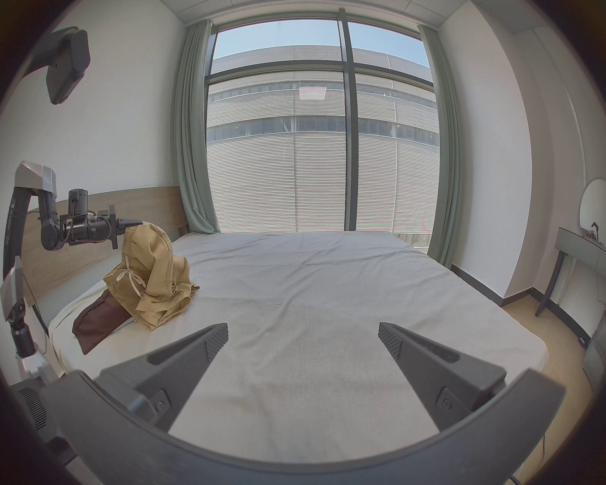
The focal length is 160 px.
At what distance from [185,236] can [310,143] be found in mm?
1427

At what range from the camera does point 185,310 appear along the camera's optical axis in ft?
1.523

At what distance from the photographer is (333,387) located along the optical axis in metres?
0.257

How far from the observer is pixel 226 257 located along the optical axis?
899 millimetres

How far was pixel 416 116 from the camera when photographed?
1.159 metres

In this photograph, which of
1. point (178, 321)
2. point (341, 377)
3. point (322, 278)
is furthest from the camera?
point (322, 278)

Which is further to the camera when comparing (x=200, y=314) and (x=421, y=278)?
(x=421, y=278)

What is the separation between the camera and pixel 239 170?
140.2 centimetres

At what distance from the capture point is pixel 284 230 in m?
1.592

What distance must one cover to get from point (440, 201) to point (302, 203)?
1359mm

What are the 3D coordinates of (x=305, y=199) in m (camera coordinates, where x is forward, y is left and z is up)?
(1.517, -0.033, 0.411)

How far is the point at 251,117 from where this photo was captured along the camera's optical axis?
4.140 feet

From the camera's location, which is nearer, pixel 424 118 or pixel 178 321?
pixel 178 321

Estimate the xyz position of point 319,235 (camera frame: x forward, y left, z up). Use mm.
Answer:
(1314, -135, 56)

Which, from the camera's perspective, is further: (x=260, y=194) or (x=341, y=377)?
(x=260, y=194)

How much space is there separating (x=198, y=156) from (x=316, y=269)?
139.5cm

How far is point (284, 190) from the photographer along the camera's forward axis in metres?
1.485

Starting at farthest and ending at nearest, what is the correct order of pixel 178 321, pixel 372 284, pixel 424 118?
1. pixel 424 118
2. pixel 372 284
3. pixel 178 321

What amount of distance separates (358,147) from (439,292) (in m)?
1.295

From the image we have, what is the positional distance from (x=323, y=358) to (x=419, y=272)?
2.104 ft

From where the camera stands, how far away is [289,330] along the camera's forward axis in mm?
415

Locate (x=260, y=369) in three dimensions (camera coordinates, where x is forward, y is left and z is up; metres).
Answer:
(0.301, 0.094, -0.281)

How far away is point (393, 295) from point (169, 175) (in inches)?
75.05
